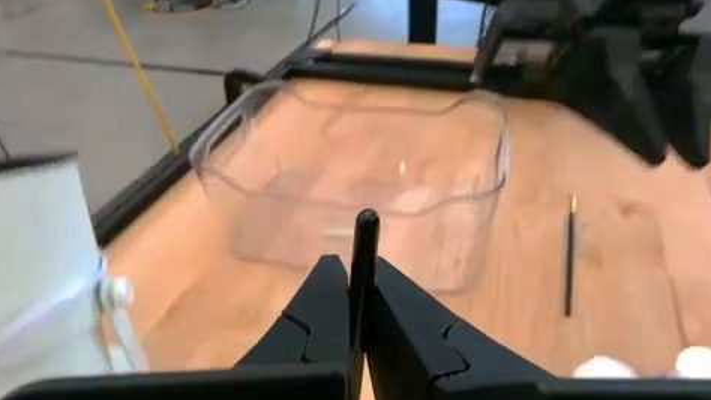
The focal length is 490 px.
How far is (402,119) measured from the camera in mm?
650

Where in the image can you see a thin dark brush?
(362, 238)

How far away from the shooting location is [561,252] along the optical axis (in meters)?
0.445

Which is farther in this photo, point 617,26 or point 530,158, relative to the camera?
point 530,158

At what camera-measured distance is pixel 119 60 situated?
318.1 centimetres

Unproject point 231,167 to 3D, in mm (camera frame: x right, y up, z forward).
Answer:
(-149, 40, 569)

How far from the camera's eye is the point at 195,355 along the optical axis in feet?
1.181

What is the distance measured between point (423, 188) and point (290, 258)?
17.2cm

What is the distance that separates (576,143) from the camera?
1.928 feet

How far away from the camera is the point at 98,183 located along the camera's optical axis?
2031mm

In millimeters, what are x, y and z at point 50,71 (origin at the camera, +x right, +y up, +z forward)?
(-2089, 883, 3102)

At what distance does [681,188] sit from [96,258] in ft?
1.756

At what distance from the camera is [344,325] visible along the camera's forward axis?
0.238 feet

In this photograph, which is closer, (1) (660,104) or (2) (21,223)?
(2) (21,223)

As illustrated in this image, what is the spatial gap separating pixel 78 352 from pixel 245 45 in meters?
3.311

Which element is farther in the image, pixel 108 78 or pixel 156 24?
pixel 156 24

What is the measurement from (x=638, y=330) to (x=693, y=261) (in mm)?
102

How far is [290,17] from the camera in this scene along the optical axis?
3709 millimetres
